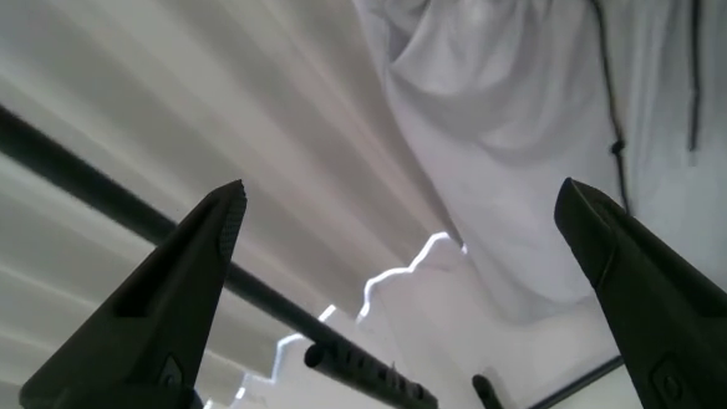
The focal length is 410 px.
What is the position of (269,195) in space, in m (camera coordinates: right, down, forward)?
(-0.237, -0.021, 1.011)

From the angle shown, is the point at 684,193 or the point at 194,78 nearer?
the point at 684,193

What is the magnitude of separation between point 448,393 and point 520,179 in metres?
0.80

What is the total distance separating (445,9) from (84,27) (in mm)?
683

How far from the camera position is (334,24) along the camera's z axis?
2.646ft

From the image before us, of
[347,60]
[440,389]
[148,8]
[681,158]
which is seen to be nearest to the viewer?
[681,158]

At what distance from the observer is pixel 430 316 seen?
122.4cm

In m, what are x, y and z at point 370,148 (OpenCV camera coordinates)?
(0.014, -0.140, 1.020)

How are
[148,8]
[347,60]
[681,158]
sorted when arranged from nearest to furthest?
[681,158] < [148,8] < [347,60]

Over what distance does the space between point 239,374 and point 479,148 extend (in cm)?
123.2

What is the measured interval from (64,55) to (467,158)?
70.8cm

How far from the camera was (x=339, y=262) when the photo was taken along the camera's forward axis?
1.23 metres

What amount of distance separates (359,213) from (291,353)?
1.961ft

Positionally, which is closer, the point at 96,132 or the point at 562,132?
the point at 562,132

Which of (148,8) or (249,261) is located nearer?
(148,8)

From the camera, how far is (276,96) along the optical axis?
33.86 inches

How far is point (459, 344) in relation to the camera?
112.3 cm

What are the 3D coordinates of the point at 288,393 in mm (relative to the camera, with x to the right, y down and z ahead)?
(-246, 613, 1305)

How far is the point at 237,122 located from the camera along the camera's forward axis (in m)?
0.87

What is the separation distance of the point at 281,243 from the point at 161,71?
505mm

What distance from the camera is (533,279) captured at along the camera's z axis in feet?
1.90

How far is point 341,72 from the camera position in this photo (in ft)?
2.86

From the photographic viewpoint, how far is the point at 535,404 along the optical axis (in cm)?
94.1
